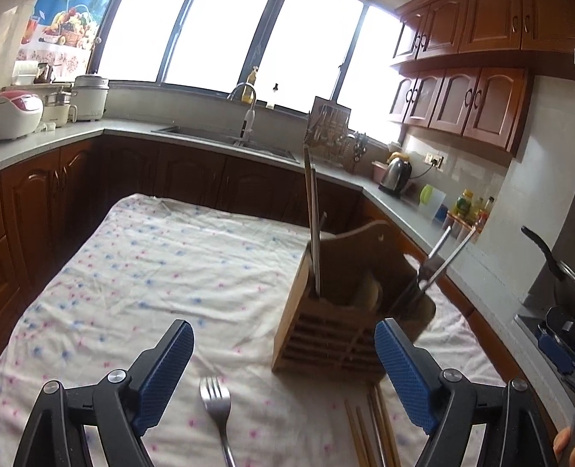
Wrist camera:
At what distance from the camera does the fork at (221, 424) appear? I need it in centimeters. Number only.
20.9

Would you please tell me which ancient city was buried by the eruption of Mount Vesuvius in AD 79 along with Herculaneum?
The city of Pompeii was buried along with Herculaneum.

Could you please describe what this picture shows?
A gripper is held over a kitchen table with a patterned white cloth, where a fork and some thin sticks lie near a brown holder with utensils in it, with counters, cabinets and bright windows behind.

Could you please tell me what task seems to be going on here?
It looks as though utensils are being sorted into or out of the brown holder on the table.

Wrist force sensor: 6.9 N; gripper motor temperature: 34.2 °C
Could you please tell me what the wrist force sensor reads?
The wrist force sensor reads 6.9 N.

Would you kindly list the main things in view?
Fork, chopstick-like sticks, brown utensil holder, patterned tablecloth, cabinets, sink, kettle, gripper fingers

